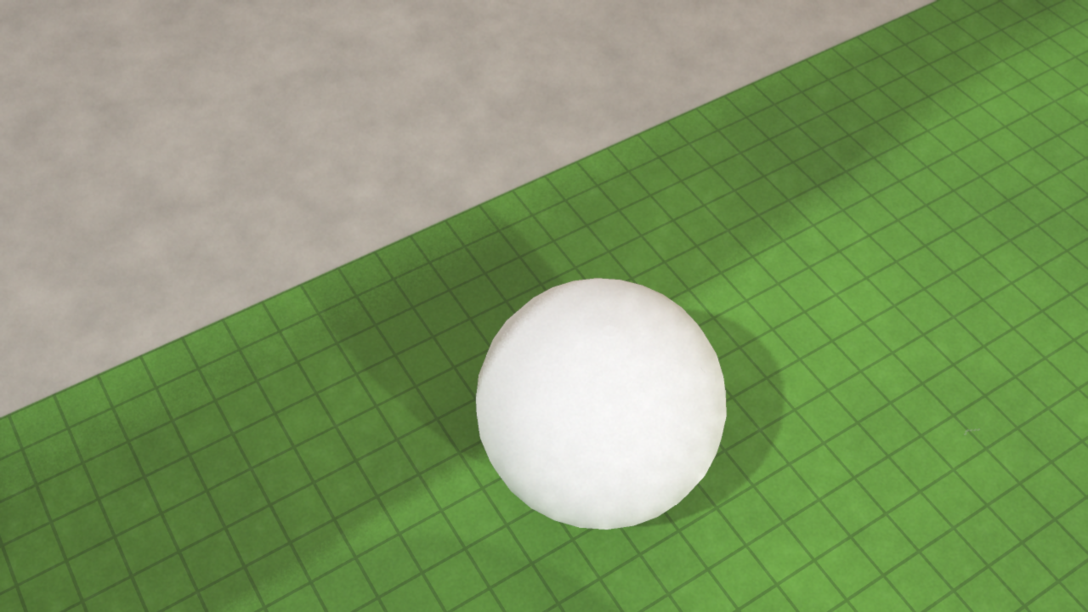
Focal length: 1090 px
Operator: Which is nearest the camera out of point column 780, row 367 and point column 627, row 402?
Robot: Point column 627, row 402.
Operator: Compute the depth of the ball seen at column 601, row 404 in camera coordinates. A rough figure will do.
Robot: About 185 millimetres.
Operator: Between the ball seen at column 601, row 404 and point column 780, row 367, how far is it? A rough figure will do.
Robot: About 73 millimetres.
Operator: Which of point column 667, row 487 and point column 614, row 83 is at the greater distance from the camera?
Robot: Point column 614, row 83.
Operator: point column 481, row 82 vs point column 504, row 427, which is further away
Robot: Point column 481, row 82.
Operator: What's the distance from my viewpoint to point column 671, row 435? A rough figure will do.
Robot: About 188 millimetres.
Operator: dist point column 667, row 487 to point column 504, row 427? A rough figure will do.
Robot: About 31 millimetres.
